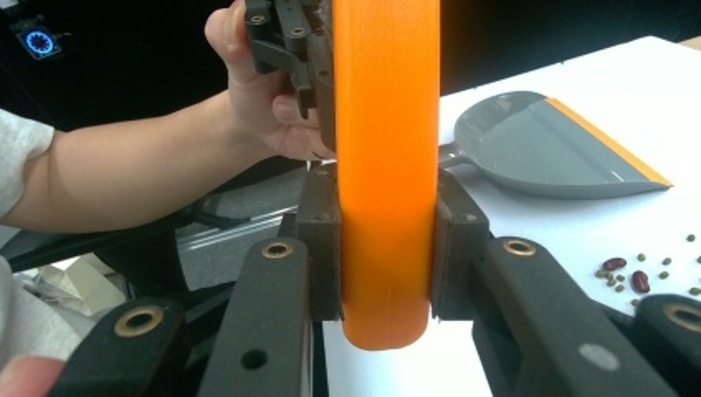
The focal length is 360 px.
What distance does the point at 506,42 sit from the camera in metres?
1.06

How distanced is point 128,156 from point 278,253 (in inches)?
12.33

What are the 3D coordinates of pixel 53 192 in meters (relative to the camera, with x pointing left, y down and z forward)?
(0.288, -0.007, 0.347)

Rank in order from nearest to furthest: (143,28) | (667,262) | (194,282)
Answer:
(667,262) < (143,28) < (194,282)

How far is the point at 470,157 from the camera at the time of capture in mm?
342

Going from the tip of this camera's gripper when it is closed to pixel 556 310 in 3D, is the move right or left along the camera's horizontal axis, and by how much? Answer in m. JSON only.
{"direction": "right", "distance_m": 0.024}

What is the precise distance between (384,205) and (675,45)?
1.923 ft

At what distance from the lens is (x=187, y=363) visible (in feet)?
0.20

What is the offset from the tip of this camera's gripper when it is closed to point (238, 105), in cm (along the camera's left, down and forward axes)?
(7.8, -6.8, 11.4)

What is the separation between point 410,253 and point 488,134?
36.4 cm

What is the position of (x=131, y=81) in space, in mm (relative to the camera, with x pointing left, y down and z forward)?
(704, -381, 1153)

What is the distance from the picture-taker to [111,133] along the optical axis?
33.1cm

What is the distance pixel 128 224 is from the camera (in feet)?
1.24

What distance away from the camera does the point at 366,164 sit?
7.6 centimetres

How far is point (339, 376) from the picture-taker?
0.823 feet

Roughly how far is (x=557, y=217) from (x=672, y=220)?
3.05 inches

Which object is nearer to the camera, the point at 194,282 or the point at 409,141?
the point at 409,141

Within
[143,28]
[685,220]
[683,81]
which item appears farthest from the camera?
[143,28]

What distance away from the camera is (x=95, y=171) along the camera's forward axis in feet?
1.09

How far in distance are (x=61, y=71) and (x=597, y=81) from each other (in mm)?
1396

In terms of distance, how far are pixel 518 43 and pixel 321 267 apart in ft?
3.98

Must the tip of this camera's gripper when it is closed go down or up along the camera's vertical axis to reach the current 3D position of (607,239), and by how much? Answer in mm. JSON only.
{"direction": "down", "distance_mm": 23}

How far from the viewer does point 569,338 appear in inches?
2.02

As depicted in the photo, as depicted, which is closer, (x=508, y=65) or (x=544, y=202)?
(x=544, y=202)

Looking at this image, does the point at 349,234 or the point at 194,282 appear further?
the point at 194,282

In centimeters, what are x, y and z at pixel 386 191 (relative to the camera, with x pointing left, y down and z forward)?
(-0.8, -0.2, 7.8)

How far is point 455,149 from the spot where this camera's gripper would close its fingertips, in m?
0.26
